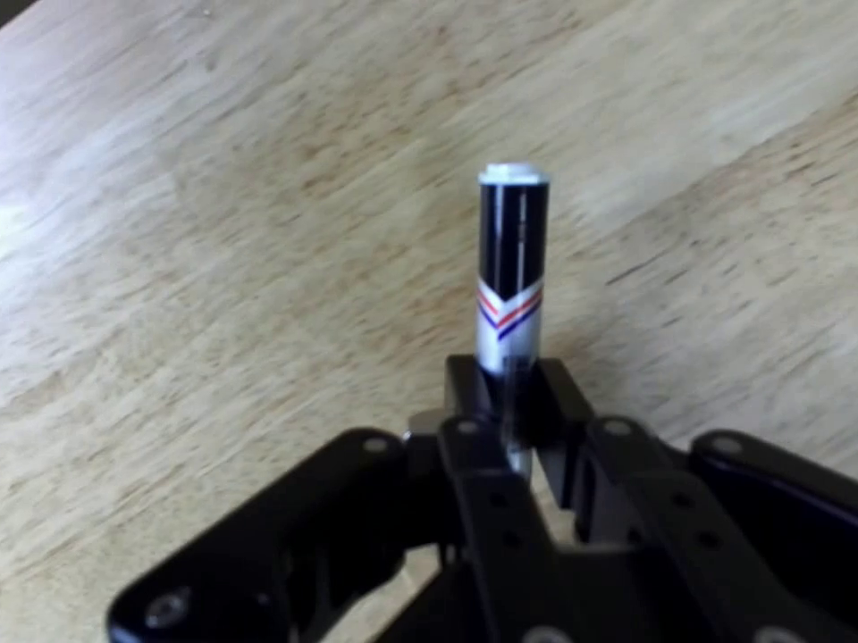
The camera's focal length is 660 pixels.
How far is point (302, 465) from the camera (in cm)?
11.5
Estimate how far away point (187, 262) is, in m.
0.193
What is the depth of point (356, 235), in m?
0.189
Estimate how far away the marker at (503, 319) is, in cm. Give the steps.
Actual span ~ 1.5 cm
Edges: (477, 319), (541, 320)
Span in pixels = sqrt((541 - 477)**2 + (320 - 319)**2) = 64 px
Depth = focal length * actual span / span in pixels = 660 * 1.5 / 64 = 15.5 cm
